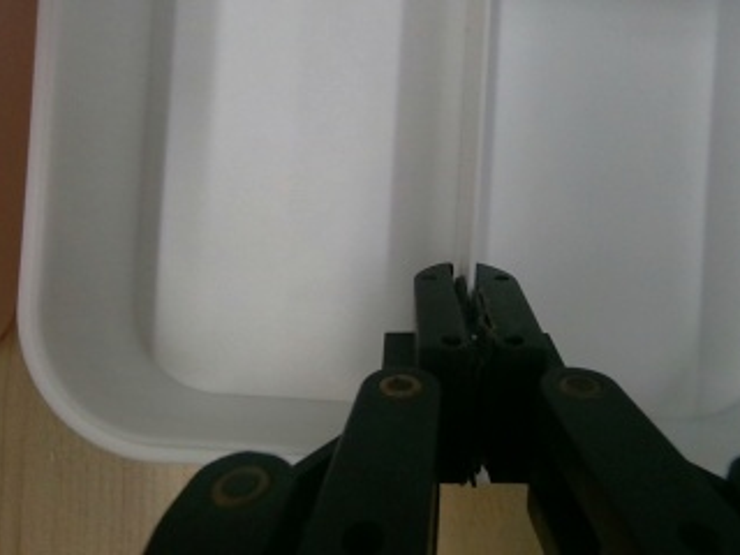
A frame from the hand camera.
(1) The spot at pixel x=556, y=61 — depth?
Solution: 0.156 metres.
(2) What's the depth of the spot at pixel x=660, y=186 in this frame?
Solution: 0.156 metres.
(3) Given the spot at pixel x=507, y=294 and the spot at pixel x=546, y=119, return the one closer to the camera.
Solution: The spot at pixel x=507, y=294.
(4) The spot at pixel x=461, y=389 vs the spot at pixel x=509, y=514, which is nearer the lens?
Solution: The spot at pixel x=461, y=389.
